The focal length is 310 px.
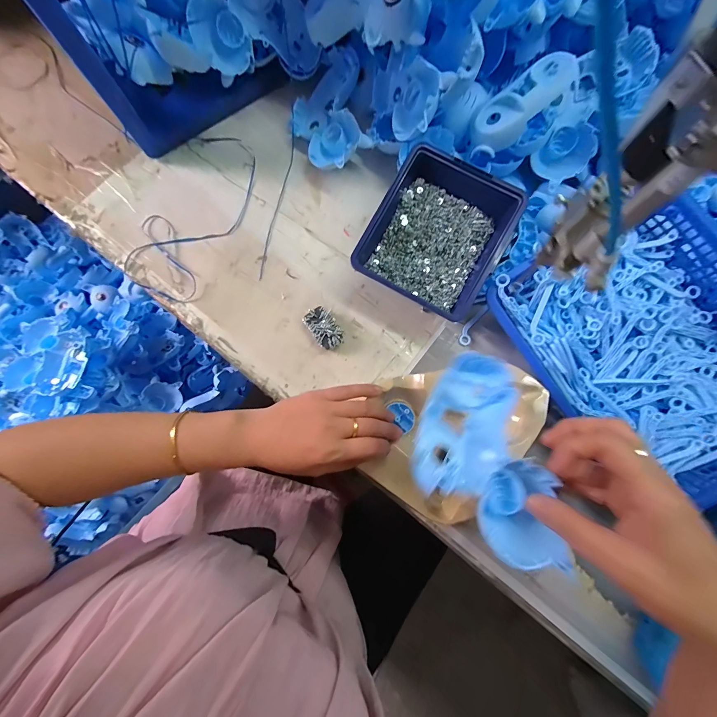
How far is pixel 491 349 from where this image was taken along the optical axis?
1.308ft

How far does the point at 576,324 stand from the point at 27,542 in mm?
516

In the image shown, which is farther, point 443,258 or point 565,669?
point 565,669

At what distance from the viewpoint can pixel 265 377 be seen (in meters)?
0.376

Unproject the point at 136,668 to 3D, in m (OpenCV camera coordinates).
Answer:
(-0.114, 0.159, 0.160)

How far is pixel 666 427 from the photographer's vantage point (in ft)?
1.087

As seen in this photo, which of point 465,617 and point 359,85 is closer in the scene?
point 359,85

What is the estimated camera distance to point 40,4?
0.273 m

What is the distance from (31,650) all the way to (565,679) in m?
1.381

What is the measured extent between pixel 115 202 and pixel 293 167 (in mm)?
241

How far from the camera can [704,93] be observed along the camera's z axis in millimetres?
106

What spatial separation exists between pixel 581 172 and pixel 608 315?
0.674ft

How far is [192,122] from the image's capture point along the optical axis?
0.436 metres

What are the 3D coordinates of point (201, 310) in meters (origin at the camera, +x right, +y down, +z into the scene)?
(-0.197, -0.060, 0.391)

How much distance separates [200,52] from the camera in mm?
354

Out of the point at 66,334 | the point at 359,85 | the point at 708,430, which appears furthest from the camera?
the point at 66,334

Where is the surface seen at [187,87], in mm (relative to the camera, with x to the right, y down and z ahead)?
(-229, -363, 418)

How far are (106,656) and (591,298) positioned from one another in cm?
47.6

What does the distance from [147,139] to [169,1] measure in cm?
15.6

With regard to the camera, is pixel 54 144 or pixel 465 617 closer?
pixel 54 144

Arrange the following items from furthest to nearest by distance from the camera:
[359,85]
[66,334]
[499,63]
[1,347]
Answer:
1. [1,347]
2. [66,334]
3. [359,85]
4. [499,63]

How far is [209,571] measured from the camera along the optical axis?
8.80 inches

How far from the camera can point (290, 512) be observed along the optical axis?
0.420 metres
